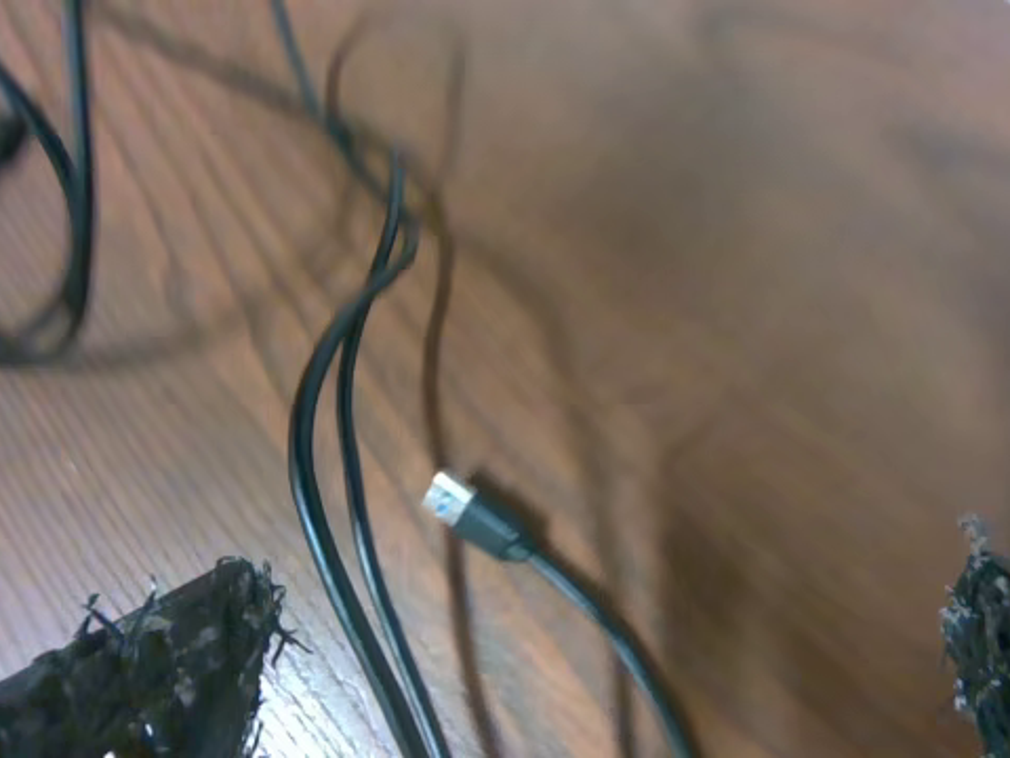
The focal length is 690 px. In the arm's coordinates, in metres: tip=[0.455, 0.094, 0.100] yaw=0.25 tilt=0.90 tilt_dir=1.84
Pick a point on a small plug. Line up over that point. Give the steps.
Small plug: pixel (485, 525)
Spot straight below the gripper: (600, 676)
Offset right in the image ≈ -0.034 m
Offset up in the image ≈ 0.041 m
Image right, in the arm's axes = (cos(yaw), sin(yaw)) = (cos(0.25), sin(0.25)) = (0.969, 0.247)
Image up, in the arm's axes = (-sin(yaw), cos(yaw)) = (-0.247, 0.969)
Move = offset right × image right + offset up × image up = -0.034 × (0.969, 0.247) + 0.041 × (-0.247, 0.969) = (-0.043, 0.031) m
Target = tip + move = (0.455, 0.094) + (-0.043, 0.031) = (0.412, 0.125) m
Length of the move = √((-0.043)² + 0.031²) = 0.053 m
Already lined up (within 0.02 m)? 0.053 ≥ 0.02, so no
